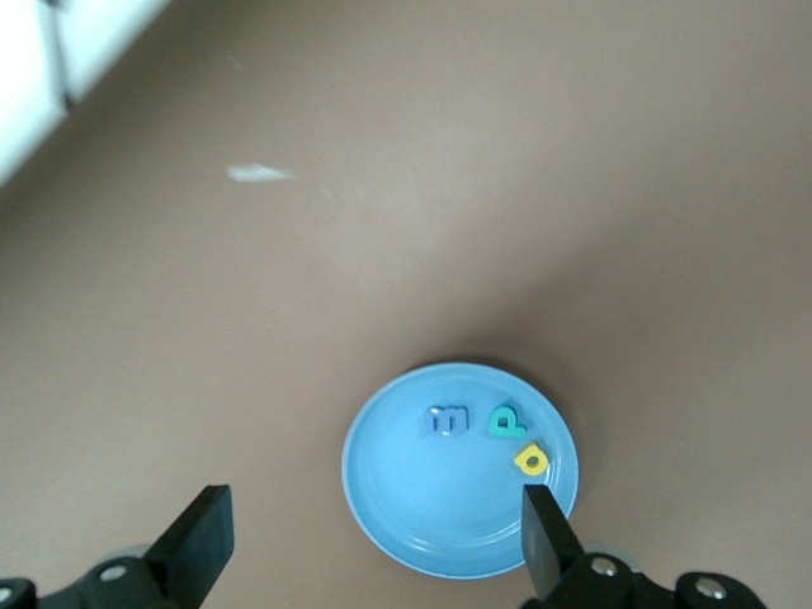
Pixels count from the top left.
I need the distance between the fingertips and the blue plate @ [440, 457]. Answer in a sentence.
Distance from the claw tips to the blue plate is estimated at 278mm.
